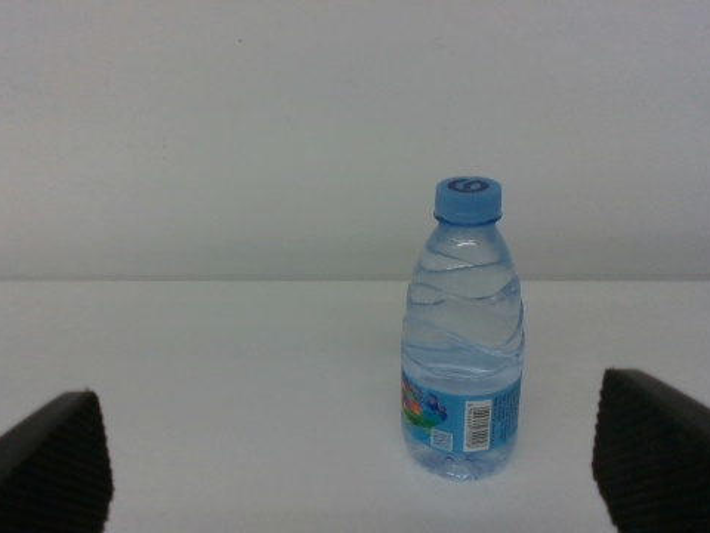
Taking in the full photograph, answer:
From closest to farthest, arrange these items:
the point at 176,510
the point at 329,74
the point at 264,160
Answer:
the point at 176,510, the point at 329,74, the point at 264,160

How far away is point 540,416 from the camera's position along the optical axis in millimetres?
440

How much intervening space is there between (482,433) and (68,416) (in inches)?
11.20

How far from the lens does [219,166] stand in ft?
2.08

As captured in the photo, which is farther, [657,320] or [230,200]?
[230,200]

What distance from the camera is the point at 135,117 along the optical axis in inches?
24.19

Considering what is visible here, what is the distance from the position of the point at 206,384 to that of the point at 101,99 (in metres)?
0.30

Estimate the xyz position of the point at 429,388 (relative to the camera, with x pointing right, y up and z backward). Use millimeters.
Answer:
(39, -64, -351)

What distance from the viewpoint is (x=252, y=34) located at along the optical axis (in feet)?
1.89

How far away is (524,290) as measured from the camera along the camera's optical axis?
586 millimetres

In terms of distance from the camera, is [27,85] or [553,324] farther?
[27,85]

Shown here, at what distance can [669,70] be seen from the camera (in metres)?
0.58

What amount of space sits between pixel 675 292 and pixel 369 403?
0.30 metres

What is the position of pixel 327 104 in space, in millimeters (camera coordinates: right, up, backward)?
(-25, 146, -603)

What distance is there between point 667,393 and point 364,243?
0.56 metres

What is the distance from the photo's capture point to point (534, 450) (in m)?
0.41

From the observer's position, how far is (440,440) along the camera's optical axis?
36.1 centimetres

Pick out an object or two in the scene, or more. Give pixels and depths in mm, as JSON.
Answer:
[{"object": "bottle", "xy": [469, 348], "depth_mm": 341}]
